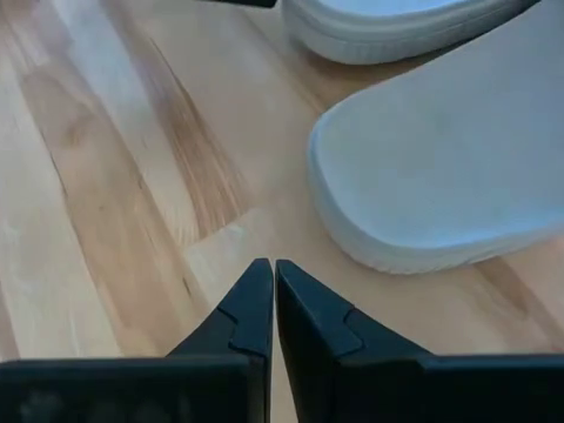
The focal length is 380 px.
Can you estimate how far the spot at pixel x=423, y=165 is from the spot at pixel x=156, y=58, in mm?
Straight line: 170 mm.
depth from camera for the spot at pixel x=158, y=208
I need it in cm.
Somewhere near 18 cm.
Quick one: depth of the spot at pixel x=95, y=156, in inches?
Close to 8 in.
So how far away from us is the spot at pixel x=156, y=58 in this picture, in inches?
Approximately 9 in.
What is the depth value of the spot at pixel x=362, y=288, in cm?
15 cm.
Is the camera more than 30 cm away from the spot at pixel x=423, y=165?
No
